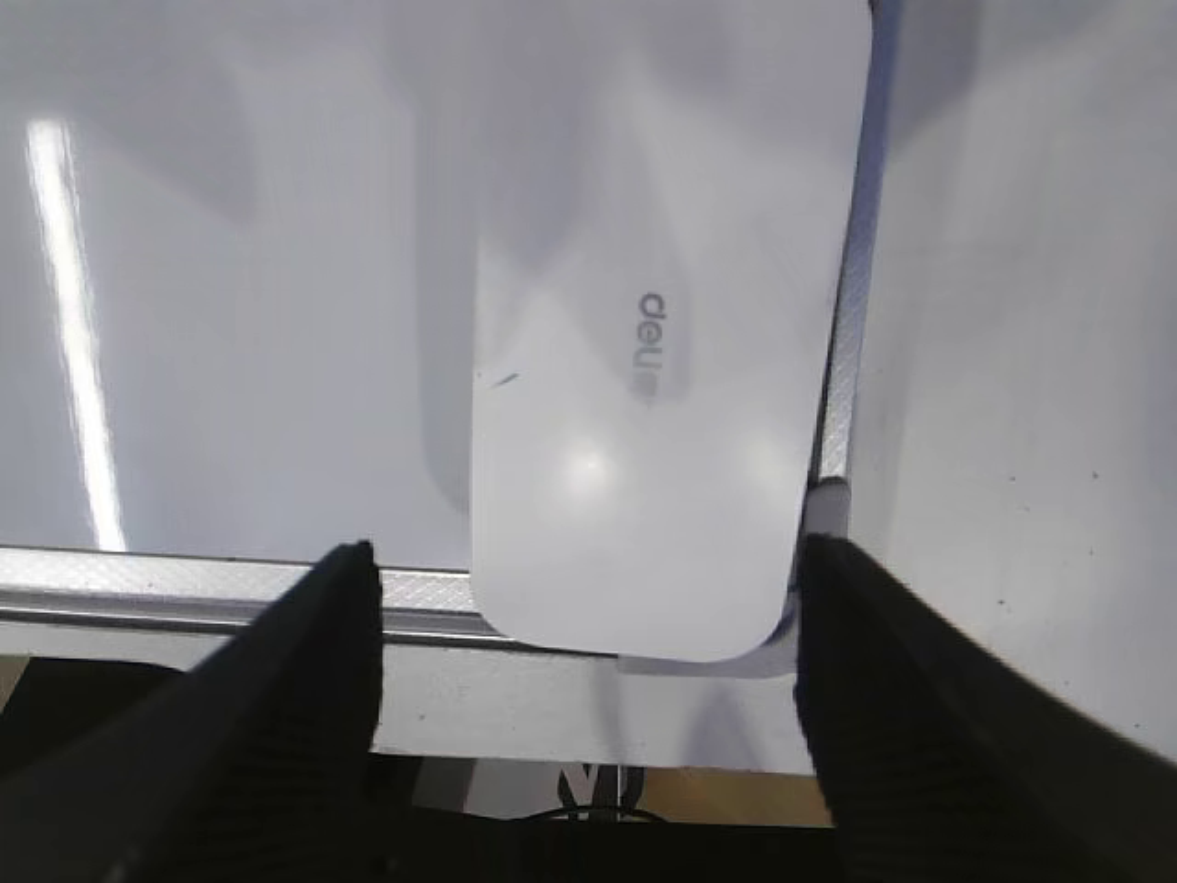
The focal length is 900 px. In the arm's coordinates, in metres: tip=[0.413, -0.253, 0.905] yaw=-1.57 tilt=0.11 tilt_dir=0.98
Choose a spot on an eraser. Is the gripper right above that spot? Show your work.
Eraser: pixel (662, 352)
Spot straight below the gripper: (600, 459)
Offset right in the picture ≈ 0.010 m
Offset up in the picture ≈ 0.020 m
Picture right, in the arm's axes = (cos(yaw), sin(yaw)) = (cos(-1.57), sin(-1.57)) = (0.001, -1.000)
Picture up, in the arm's axes = (-sin(yaw), cos(yaw)) = (1.000, 0.001)
Move = offset right × picture right + offset up × picture up = 0.010 × (0.001, -1.000) + 0.020 × (1.000, 0.001) = (0.020, -0.010) m
New position = tip + move = (0.413, -0.253) + (0.020, -0.010) = (0.433, -0.263) m
Length of the move = √(0.020² + (-0.010)²) = 0.022 m
Lined up (within 0.02 m)? 0.022 ≥ 0.02, so no
